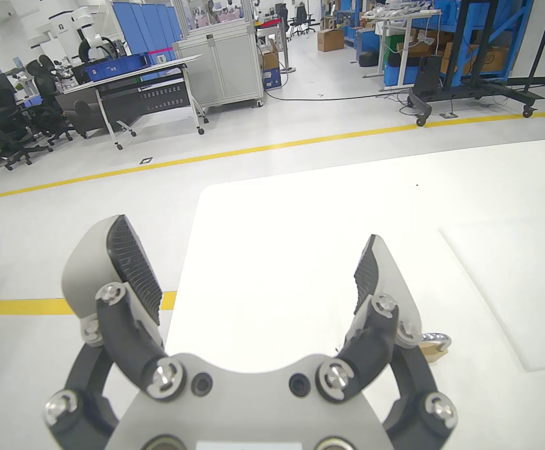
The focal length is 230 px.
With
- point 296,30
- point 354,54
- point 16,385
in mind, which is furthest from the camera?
point 296,30

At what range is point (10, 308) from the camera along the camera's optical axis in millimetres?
1109

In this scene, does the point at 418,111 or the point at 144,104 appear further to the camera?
the point at 144,104

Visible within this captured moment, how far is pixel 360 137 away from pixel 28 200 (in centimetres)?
318.0

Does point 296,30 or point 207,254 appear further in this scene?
point 296,30

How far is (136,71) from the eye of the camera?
2.13m

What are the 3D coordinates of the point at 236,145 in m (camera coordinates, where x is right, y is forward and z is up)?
(-0.344, 2.218, 0.762)

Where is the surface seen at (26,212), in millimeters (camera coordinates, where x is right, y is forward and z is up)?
(-2222, 1834, 116)

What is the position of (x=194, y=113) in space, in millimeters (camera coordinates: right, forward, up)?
(-863, 2494, 1239)

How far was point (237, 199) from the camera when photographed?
0.46 metres

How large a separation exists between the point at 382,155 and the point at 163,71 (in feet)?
7.83

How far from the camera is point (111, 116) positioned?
255.5 cm

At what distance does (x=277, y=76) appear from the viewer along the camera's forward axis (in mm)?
3249

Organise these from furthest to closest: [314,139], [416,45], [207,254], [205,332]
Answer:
[416,45] > [314,139] > [207,254] > [205,332]

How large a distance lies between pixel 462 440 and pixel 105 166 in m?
2.96

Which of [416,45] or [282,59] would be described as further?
[282,59]

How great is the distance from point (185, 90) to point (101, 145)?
130.3 centimetres

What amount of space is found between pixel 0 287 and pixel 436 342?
2.18m

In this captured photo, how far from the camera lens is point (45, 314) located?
1066mm

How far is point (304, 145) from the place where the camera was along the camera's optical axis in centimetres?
207.8

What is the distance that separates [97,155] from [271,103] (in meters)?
2.21

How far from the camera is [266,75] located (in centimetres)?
320.0

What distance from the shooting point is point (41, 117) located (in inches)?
115.95
